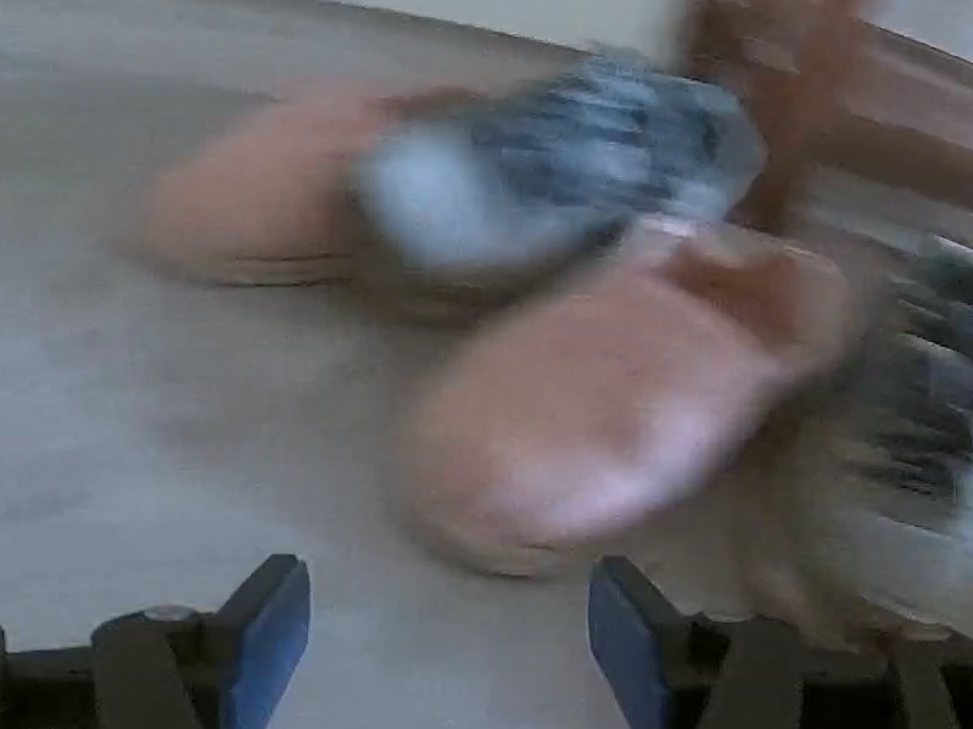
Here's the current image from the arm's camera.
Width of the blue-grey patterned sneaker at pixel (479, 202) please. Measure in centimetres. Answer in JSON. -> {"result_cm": 7.8}
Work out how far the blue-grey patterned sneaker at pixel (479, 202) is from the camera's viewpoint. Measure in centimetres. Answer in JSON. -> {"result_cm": 36.5}
